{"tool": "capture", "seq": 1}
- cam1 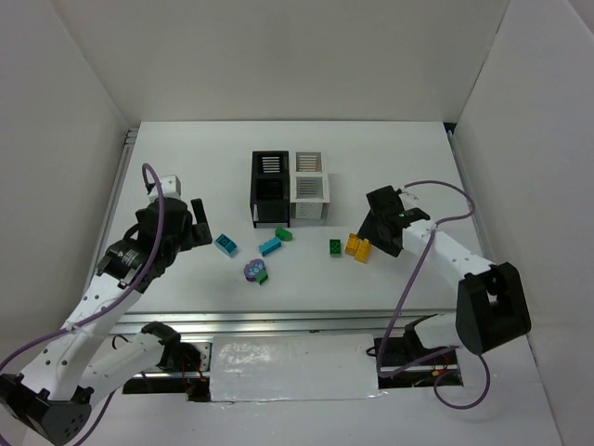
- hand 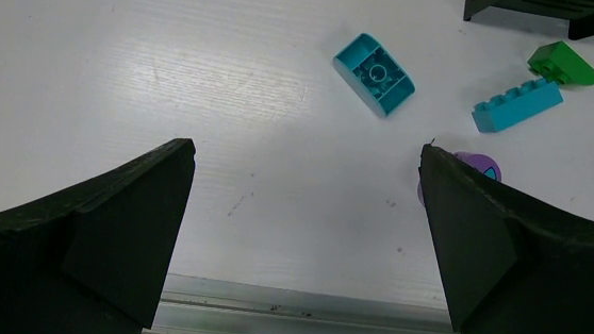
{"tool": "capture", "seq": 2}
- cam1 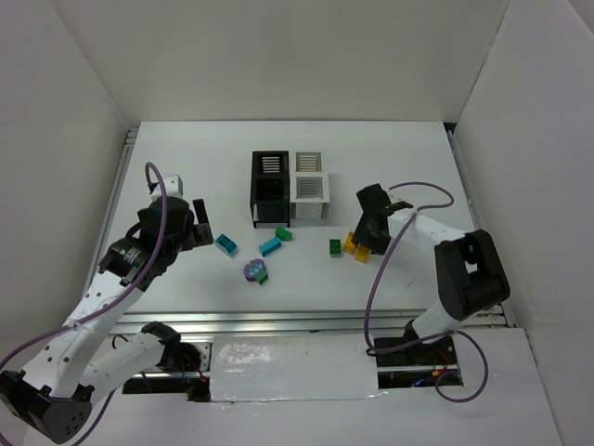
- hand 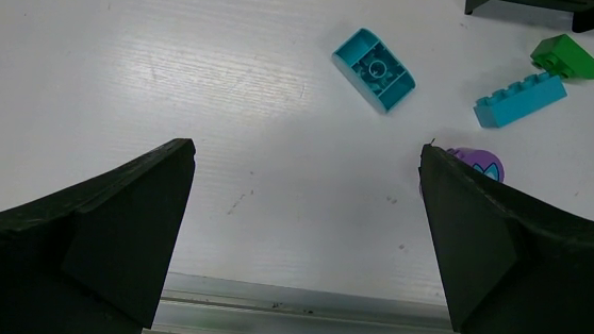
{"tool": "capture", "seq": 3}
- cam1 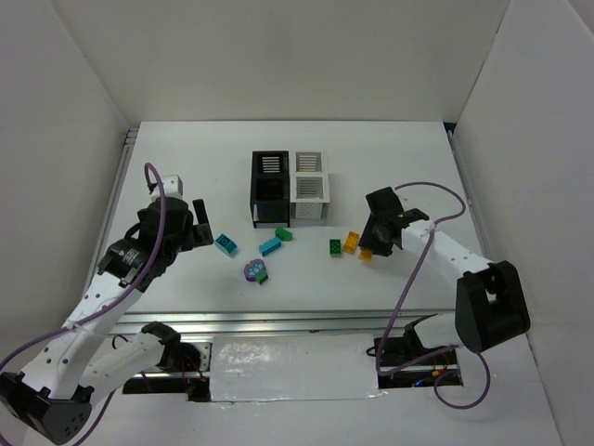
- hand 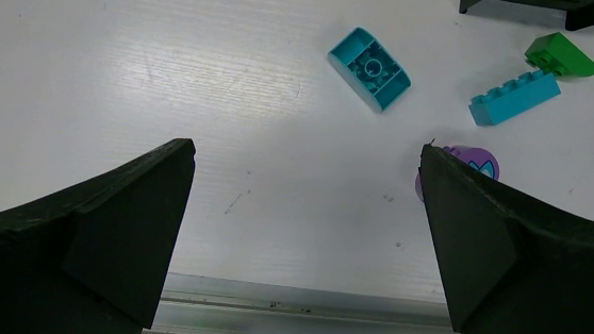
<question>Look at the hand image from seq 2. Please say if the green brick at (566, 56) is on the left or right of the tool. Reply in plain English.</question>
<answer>Right.</answer>
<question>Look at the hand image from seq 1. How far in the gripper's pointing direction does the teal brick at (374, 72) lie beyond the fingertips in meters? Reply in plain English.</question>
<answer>About 0.147 m along the axis.</answer>
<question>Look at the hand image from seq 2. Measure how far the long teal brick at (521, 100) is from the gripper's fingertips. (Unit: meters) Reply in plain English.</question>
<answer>About 0.245 m straight-line.</answer>
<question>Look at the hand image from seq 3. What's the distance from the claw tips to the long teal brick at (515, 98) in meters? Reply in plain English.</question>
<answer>0.246 m from the fingertips.</answer>
